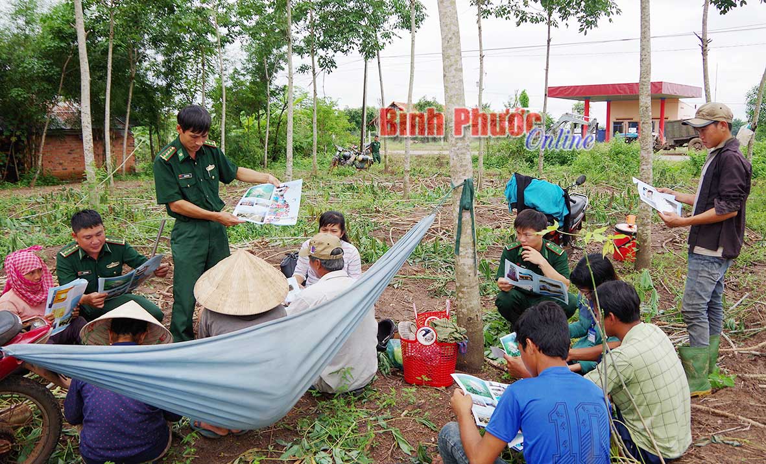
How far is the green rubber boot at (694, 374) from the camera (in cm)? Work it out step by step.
Endpoints: (693, 347), (696, 396)
Actual size ≈ 25.4 cm
Size in the image = √((696 − 693)² + (396 − 347)²) = 49 px
Focal length ≈ 510 px
Depth = focal length × actual size / size in the image = 510 × 25.4 / 49 = 264.4 cm
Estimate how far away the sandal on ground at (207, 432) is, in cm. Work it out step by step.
Endpoints: (190, 421), (221, 437)
Actual size ≈ 15.4 cm
Size in the image = √((221 − 190)² + (437 − 421)²) = 35 px
Depth = focal length × actual size / size in the image = 510 × 15.4 / 35 = 224.4 cm
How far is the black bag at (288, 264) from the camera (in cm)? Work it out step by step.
Endpoints: (294, 251), (287, 277)
Actual size ≈ 21.1 cm
Size in the image = √((294 − 287)² + (277 − 251)²) = 27 px
Depth = focal length × actual size / size in the image = 510 × 21.1 / 27 = 398.6 cm
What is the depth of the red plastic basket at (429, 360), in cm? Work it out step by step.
Endpoints: (402, 361), (456, 361)
Actual size ≈ 28.7 cm
Size in the image = 456 − 402 = 54 px
Depth = focal length × actual size / size in the image = 510 × 28.7 / 54 = 271.1 cm
